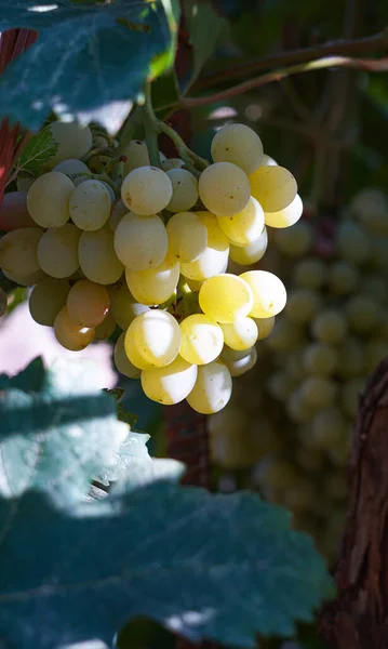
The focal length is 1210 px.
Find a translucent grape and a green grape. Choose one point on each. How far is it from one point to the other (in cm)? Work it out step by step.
Translucent grape: pixel (156, 336), depth ≈ 40.4 cm
Green grape: pixel (210, 252), depth ≈ 42.2 cm
Offset across the image ≈ 3.5 cm
Depth offset = 42.2 − 40.4 = 1.8 cm
Distance = √(offset across the image² + depth offset²) = √(3.5² + 1.8²) = 3.9 cm
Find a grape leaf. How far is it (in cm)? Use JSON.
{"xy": [37, 153], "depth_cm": 42.3}
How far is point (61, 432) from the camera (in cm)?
36.3
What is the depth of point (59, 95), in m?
0.371
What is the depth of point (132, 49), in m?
0.382
